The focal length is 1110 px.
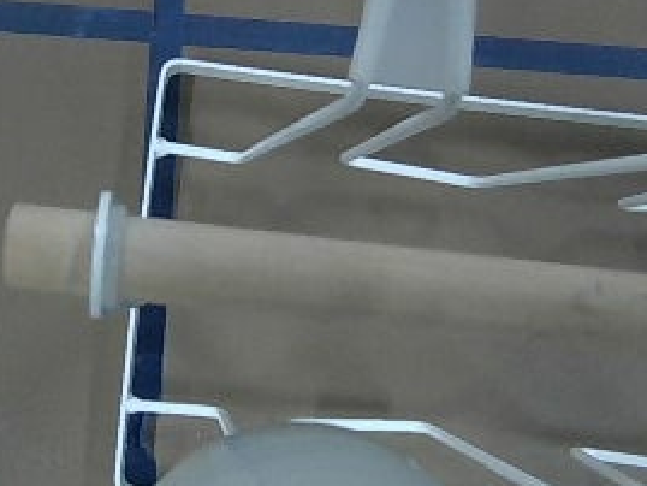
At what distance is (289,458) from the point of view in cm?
18.0

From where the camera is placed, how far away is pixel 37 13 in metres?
0.343

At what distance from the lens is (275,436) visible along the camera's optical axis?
193 millimetres

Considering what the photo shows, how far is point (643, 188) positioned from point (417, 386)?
96mm

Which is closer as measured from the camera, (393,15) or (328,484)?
(328,484)

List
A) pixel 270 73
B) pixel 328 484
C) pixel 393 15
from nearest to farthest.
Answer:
pixel 328 484 < pixel 393 15 < pixel 270 73

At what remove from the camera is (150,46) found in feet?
1.135

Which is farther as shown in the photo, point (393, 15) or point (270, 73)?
point (270, 73)

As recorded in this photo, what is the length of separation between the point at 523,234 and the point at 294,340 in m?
0.080

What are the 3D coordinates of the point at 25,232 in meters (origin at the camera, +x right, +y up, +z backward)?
(-0.046, 0.002, -0.169)

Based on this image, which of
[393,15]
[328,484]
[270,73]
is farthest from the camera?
[270,73]

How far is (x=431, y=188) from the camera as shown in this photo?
1.155 feet

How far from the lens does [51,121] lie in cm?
34.2

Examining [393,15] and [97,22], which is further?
[97,22]

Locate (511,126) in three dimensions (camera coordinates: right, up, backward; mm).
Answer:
(59, 37, -356)

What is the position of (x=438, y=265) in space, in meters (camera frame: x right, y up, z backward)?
(0.018, -0.004, -0.177)

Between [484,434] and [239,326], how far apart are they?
8.4 cm

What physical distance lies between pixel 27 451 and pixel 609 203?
0.197 metres

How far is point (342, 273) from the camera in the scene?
0.574ft

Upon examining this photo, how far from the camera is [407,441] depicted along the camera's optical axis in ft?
1.136

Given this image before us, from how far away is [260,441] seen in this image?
0.193 metres

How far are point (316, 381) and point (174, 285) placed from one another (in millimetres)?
177
